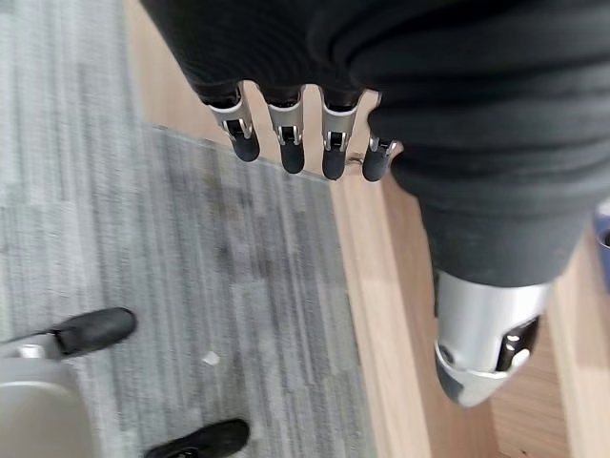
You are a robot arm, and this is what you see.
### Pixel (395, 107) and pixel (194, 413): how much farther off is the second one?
approx. 48.6 cm

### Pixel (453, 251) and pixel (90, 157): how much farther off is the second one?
approx. 46.2 cm

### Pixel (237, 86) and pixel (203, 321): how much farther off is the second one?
approx. 46.5 cm

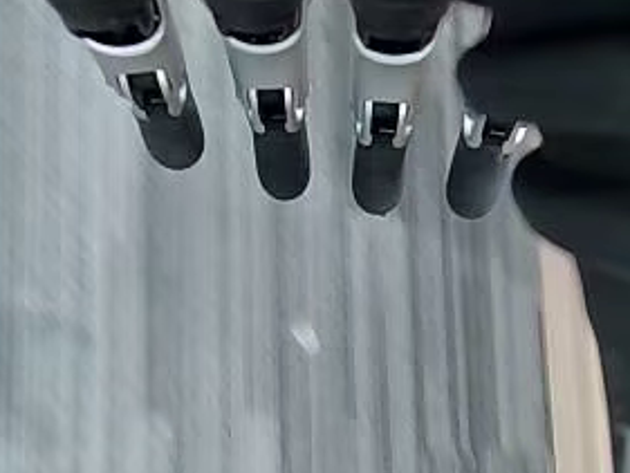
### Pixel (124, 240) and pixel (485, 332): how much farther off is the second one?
approx. 16.5 cm

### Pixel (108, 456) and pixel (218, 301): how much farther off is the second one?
approx. 8.6 cm

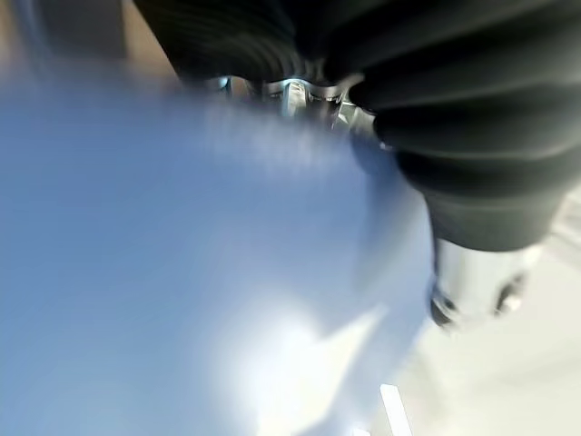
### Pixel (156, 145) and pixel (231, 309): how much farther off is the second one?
approx. 3.3 cm

